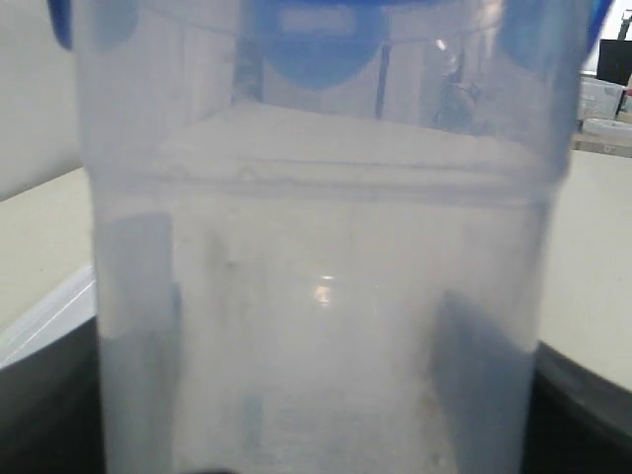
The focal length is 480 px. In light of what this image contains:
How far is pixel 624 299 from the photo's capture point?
1.094ft

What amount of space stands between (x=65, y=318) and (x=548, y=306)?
0.280 metres

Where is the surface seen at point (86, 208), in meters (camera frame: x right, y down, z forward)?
(-0.174, -0.005, 0.375)

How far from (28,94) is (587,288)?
449mm

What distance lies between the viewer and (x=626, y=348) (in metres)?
0.277

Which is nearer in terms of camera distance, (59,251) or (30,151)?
(59,251)

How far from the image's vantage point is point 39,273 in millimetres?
287

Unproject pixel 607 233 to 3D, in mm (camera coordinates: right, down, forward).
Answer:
(270, 17, 452)

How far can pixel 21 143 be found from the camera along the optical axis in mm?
398

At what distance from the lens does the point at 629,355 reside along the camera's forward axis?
0.890 feet

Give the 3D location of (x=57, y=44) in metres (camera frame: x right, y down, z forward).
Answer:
(-0.218, -0.145, 0.418)

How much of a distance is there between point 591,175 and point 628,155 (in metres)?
0.326

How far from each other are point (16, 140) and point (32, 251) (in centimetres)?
13.1

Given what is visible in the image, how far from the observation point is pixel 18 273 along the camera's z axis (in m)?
0.286

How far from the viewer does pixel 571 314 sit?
305 mm

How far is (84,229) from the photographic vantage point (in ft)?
1.129

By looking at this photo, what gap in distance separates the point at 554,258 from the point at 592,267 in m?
0.028

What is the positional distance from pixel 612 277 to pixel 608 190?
0.939 ft

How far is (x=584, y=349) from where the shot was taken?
27.1 cm
